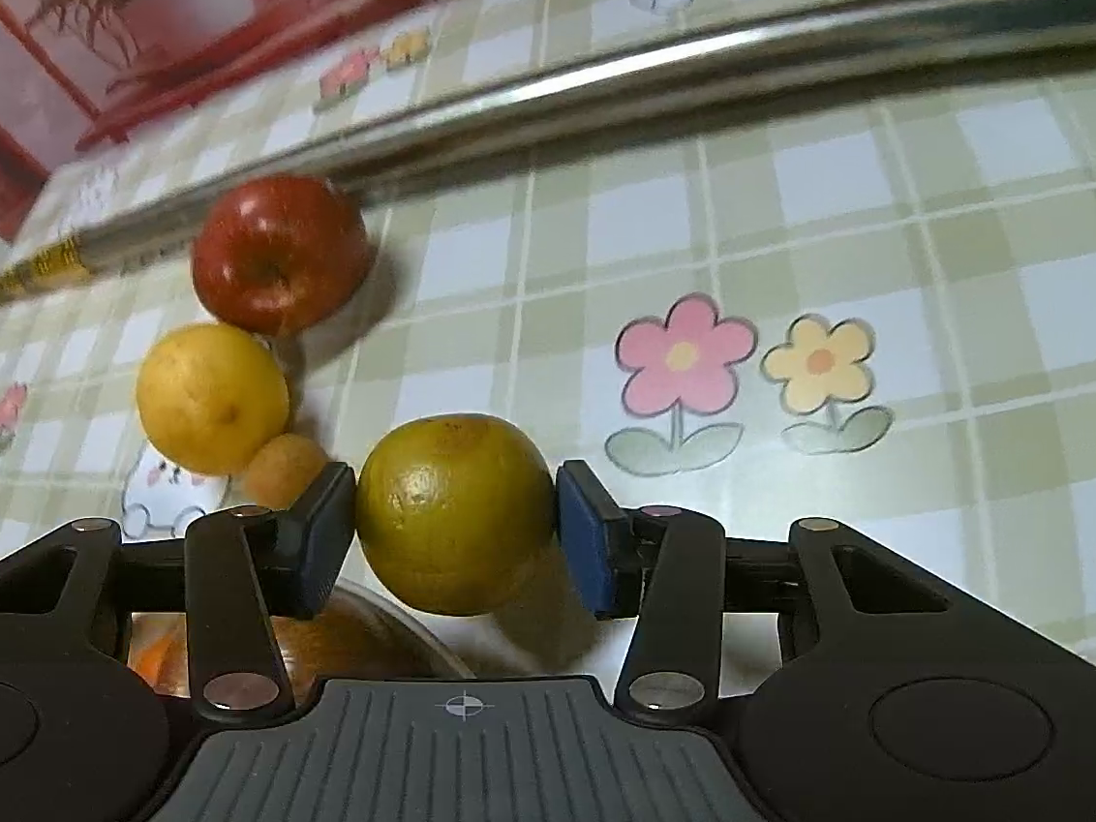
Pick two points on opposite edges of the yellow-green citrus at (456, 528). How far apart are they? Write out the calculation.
True size ≈ 3.7 cm
Edge pixels: (456, 414), (456, 616)
Apparent size = 616 − 414 = 202 px
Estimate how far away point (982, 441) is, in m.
0.14
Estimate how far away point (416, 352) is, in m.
0.26
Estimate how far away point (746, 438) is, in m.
0.18
